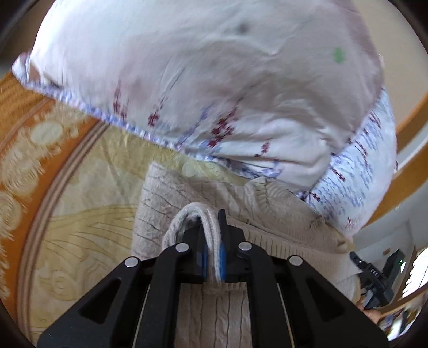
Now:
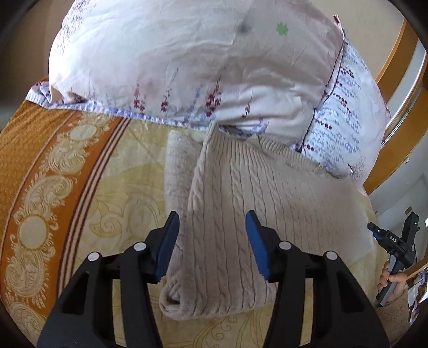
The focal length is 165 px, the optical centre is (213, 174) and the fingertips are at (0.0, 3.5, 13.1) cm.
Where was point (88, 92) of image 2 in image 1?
[61, 78]
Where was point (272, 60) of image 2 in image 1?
[316, 92]
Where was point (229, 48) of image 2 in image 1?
[270, 59]
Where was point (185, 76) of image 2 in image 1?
[192, 84]
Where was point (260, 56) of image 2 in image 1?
[303, 83]
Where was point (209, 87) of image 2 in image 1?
[223, 108]
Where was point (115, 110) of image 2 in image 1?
[93, 108]
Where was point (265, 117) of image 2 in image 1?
[283, 161]
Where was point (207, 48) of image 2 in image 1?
[238, 49]
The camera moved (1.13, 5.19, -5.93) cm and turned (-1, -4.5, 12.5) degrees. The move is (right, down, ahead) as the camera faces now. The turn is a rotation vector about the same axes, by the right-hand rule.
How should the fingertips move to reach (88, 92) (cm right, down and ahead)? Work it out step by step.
Match in image 1: (61, 78)
Lens distortion: too large to triangulate
Depth by eye ≈ 15.9 cm
Right of the camera ≈ -17.3 cm
Down from the camera ≈ -11.5 cm
Offset = (right, down, depth) - fingertips = (-17.3, -11.5, 15.9) - (0.0, 3.5, 13.1) = (-17.3, -15.0, 2.8) cm
Between the fingers? no
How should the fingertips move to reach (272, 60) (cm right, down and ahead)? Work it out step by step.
Match in image 1: (316, 92)
Lens distortion: noticeable, but triangulation still works here
Without the rotation = (316, 92) rotated by (1, 4.5, -12.5) degrees = (314, 61)
Parallax in x = 314 - 272 = 42 px
Pixels from centre = 314 - 213 = 101 px
Depth = (focal length · move right - pixels from centre · move ahead) / parallax = (165 · 1.13 - 101 · (-5.93)) / 42 = (186.45 - (-598.93)) / 42 = 785.38 / 42 = 18.7 cm
Right of the camera ≈ 8.8 cm
Down from the camera ≈ -16.8 cm
Offset = (right, down, depth) - fingertips = (8.8, -16.8, 18.7) - (0.0, 3.5, 13.1) = (8.8, -20.3, 5.6) cm
Between the fingers? no
